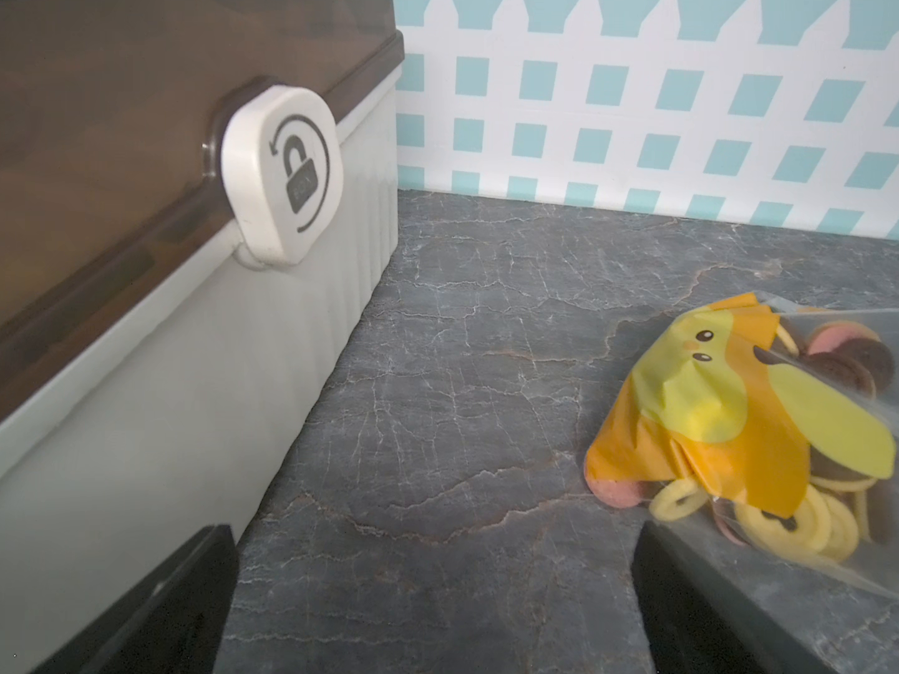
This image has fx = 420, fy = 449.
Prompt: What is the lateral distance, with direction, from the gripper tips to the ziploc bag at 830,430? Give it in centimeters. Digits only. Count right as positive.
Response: 14.9

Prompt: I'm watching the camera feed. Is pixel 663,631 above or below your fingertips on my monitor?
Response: below

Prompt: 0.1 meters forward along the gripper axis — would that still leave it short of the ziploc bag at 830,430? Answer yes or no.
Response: no

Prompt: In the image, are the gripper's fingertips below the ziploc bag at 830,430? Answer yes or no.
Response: yes

